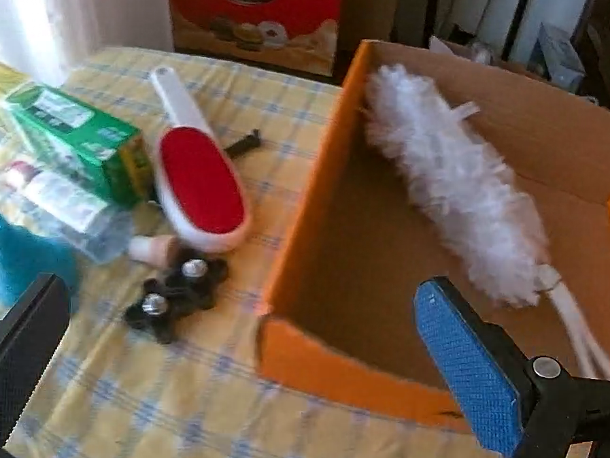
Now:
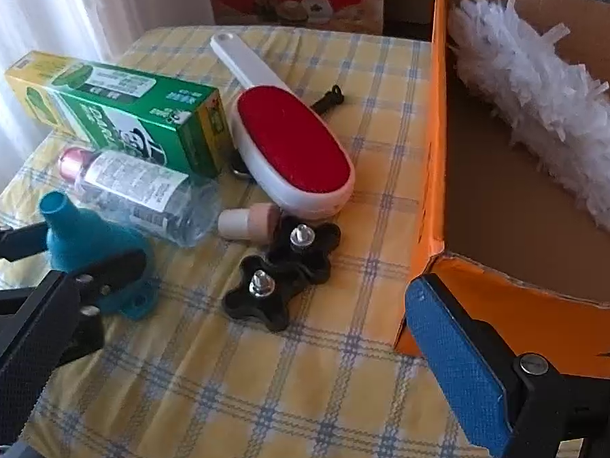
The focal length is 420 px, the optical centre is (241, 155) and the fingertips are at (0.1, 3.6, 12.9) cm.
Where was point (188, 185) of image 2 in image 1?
[108, 211]
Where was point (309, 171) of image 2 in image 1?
[209, 213]
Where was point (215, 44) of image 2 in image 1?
[155, 77]
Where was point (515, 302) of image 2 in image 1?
[321, 366]
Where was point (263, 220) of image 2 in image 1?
[164, 250]
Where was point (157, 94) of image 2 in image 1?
[90, 128]
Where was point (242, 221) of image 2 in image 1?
[146, 249]
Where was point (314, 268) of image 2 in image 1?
[201, 296]
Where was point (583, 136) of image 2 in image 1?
[468, 213]
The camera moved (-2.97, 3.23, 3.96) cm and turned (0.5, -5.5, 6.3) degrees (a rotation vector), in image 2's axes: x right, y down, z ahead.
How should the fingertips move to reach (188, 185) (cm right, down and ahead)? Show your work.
Match in image 1: (108, 211)
Lens distortion: too large to triangulate
Depth by eye ≈ 24.0 cm
Right of the camera = (x - centre x) · depth / focal length = (188 - 241) · 24.0 / 420 = -3.0 cm
Down from the camera = (y - centre y) · depth / focal length = (185 - 155) · 24.0 / 420 = 1.7 cm
Offset = (right, down, depth) - fingertips = (-3.0, 1.7, 24.0) - (0.1, 3.6, 12.9) = (-3.1, -1.9, 11.1) cm
Is that point where the fingertips would close? no
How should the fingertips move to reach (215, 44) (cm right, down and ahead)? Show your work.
Match in image 1: (155, 77)
Lens distortion: small
Corrected for the turn = (155, 77) rotated by (-0.5, 5.5, -6.3) degrees = (189, 90)
Shift in y = 90 - 44 = 46 px
Pixels from centre = 90 - 155 = -65 px
Depth = (focal length · move down - pixels from centre · move ahead) / shift = (420 · 3.23 - (-65) · 3.96) / 46 = (1356.6 - (-257.4)) / 46 = 1614 / 46 = 35.1 cm
Right of the camera ≈ -2.2 cm
Down from the camera ≈ -9.5 cm
Offset = (right, down, depth) - fingertips = (-2.2, -9.5, 35.1) - (0.1, 3.6, 12.9) = (-2.3, -13.1, 22.2) cm
Is that point where the fingertips would close? no
